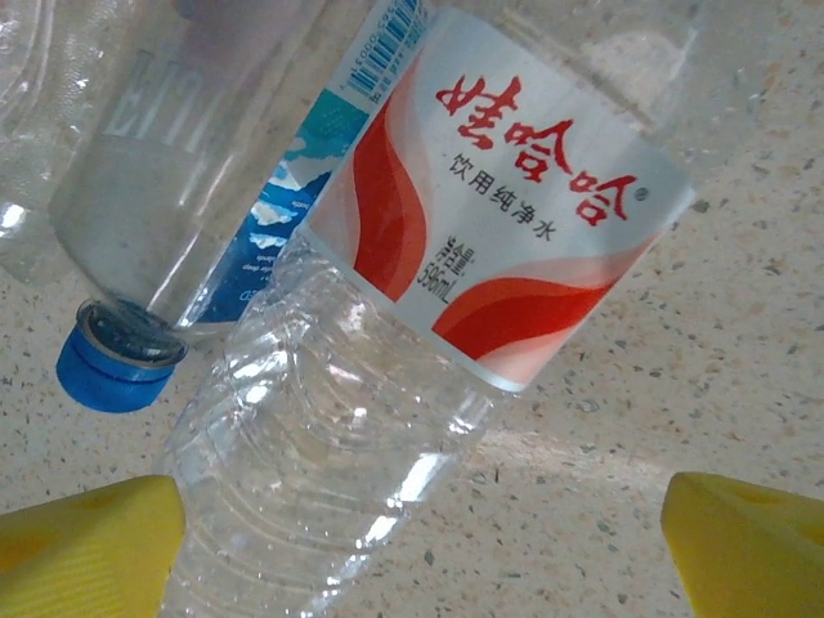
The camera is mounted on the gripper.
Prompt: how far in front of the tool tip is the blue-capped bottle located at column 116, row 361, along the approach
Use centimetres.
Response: 5.0 cm

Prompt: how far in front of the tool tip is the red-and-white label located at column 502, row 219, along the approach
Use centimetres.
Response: 1.4 cm

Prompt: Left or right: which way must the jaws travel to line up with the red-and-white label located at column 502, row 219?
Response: right

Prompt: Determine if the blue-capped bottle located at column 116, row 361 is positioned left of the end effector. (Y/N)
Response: Y

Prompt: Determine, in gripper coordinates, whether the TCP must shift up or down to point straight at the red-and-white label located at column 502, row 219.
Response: up

